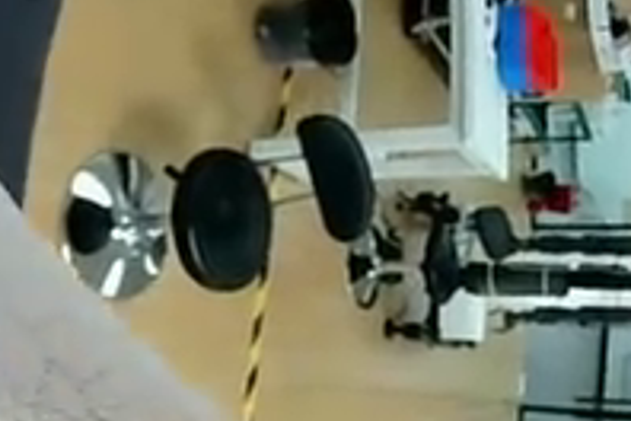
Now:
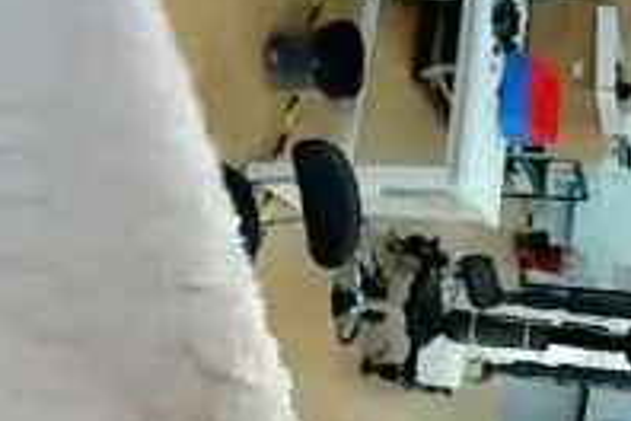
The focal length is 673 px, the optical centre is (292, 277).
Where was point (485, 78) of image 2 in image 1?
[481, 31]
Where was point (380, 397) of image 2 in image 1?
[406, 356]
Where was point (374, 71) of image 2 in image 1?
[366, 34]
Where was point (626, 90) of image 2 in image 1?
[619, 28]
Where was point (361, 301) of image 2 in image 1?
[378, 264]
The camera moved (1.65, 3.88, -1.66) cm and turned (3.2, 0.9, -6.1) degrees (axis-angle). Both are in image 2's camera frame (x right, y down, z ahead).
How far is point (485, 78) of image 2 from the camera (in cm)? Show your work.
In image 1: (481, 31)
Lens distortion: too large to triangulate
Depth by eye ~ 182.7 cm
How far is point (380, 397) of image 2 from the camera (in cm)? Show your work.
In image 1: (406, 356)
Lens distortion: small
Without the rotation = (406, 356) rotated by (-3.2, -0.9, 6.1) degrees = (385, 405)
Shift in y = 405 - 397 = 8 px, too small to triangulate
Depth by eye ~ 312.1 cm
